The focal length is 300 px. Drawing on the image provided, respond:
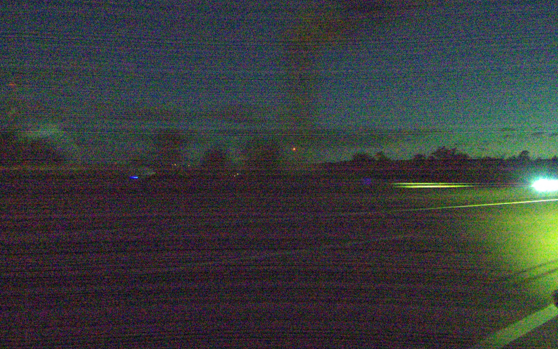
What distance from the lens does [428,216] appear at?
37.0 ft

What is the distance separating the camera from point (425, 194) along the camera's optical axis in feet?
53.1

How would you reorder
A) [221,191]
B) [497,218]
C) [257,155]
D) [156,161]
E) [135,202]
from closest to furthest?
[135,202] < [221,191] < [497,218] < [156,161] < [257,155]

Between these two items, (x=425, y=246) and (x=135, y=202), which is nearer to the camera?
(x=425, y=246)

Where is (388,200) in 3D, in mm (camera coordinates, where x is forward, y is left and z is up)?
(14451, -5266, -1188)

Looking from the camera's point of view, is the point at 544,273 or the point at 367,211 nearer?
the point at 544,273

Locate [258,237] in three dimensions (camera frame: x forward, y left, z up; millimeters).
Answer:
(7054, 487, -1424)

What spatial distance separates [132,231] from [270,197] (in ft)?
16.4

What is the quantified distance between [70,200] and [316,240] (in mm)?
6594

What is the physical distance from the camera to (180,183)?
965cm

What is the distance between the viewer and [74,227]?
25.4ft

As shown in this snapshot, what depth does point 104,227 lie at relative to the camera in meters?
7.98

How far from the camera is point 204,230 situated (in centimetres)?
770

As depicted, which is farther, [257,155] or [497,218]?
[257,155]

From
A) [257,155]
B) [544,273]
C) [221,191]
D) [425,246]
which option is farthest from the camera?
[257,155]

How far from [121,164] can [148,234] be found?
1135 inches

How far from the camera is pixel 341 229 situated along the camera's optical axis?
833 cm

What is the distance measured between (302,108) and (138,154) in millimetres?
30562

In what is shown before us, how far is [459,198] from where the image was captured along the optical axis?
58.8 ft

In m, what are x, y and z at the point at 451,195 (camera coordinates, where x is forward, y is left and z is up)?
(17.45, -10.01, -1.15)

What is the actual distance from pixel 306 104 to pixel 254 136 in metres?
26.7

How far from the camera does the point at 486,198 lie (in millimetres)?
19664

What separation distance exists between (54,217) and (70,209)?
390 millimetres
